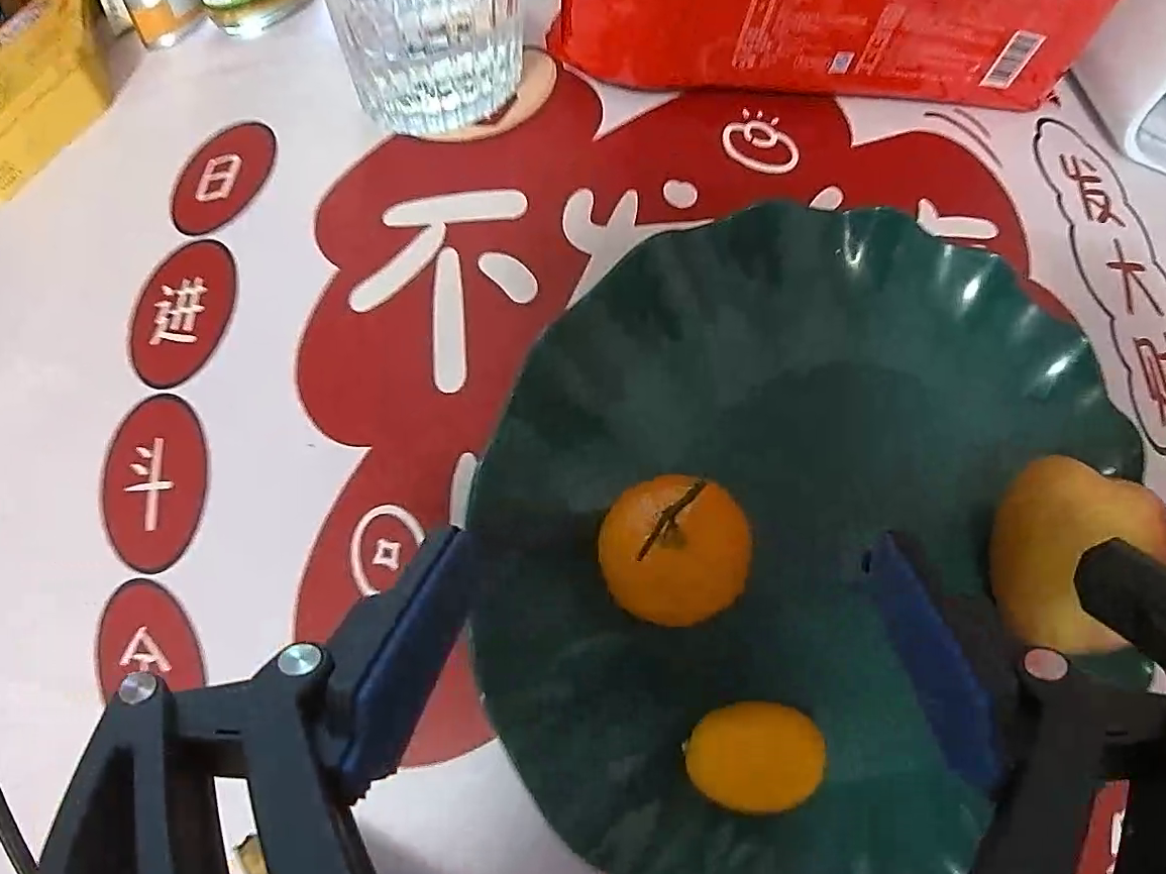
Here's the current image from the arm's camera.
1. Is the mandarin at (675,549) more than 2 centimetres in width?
Yep.
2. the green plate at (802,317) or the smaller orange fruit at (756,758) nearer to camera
The smaller orange fruit.
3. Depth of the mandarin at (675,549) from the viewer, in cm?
~14.7 centimetres.
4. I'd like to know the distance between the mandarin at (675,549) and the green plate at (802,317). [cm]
~9.4 centimetres.
